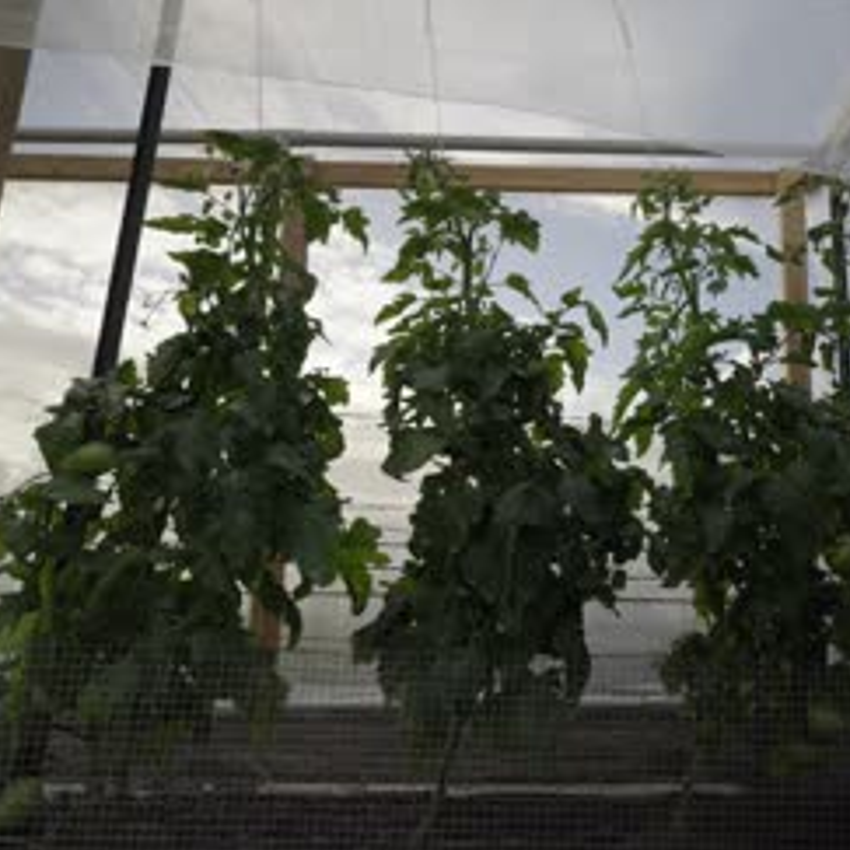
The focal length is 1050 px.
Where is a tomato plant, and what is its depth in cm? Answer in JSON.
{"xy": [487, 477], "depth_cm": 273.2}
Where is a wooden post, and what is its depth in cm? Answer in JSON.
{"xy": [260, 613], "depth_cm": 366.5}
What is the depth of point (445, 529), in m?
2.64
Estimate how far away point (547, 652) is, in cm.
258.1
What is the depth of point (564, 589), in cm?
260.1
